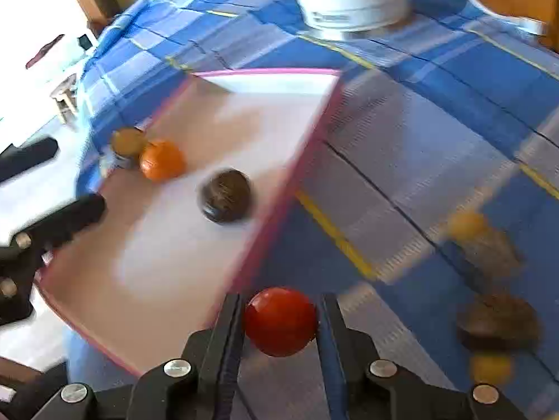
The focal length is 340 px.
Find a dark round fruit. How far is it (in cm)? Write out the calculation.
Location: (225, 197)
Edges: (200, 205), (250, 188)
Size in pixels = sqrt((250 - 200)^2 + (205 - 188)^2) = 53 px
Actual size: about 4.0 cm
Depth = focal length * actual size / size in pixels = 340 * 4.0 / 53 = 25.7 cm
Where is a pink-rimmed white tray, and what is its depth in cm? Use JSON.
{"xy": [147, 278], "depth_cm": 25.7}
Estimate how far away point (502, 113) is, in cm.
25.9
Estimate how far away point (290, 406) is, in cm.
17.6
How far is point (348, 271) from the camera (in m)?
0.219
